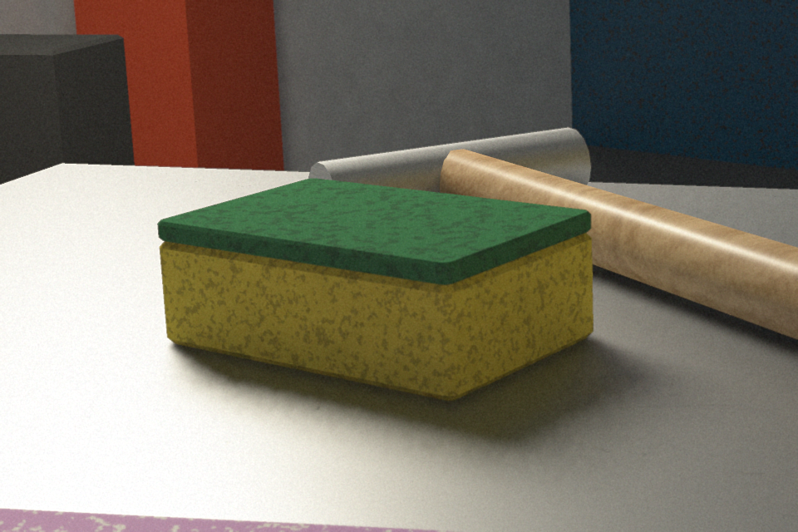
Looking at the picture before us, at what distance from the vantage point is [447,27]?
410.4cm

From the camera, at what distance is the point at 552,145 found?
0.669 metres

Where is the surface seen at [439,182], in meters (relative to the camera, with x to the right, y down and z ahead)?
(0.015, -0.032, 0.646)

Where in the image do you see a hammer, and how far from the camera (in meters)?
(618, 222), 0.544 meters

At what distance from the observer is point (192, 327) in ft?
1.643

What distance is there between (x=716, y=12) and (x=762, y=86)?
0.698ft

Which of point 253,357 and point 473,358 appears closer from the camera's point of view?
point 473,358

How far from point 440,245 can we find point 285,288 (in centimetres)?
4.8

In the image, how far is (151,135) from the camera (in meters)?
3.284

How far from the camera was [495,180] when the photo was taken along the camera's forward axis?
61.3cm

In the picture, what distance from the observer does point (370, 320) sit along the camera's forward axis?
0.456 meters

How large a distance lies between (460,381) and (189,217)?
10.7 cm

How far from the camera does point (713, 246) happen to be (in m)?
0.502

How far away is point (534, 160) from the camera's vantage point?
663 millimetres

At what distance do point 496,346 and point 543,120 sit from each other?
398.3 cm

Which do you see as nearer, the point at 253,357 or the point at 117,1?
the point at 253,357

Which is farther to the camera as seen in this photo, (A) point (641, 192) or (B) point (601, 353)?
(A) point (641, 192)

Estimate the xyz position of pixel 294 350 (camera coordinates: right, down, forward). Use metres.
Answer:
(-0.029, 0.023, 0.476)
